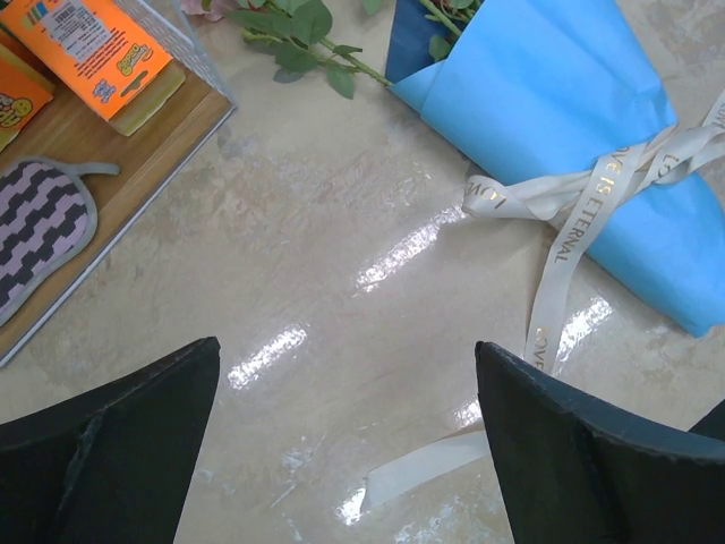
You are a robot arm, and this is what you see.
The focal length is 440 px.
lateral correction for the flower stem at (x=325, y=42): left
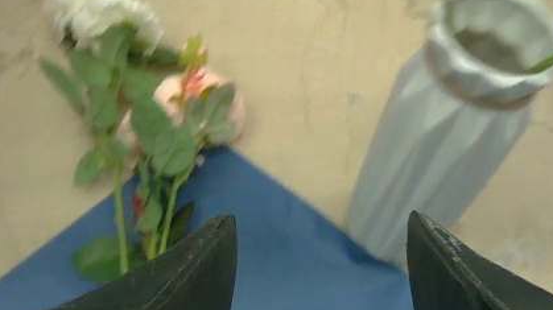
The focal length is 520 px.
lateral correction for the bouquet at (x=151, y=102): left
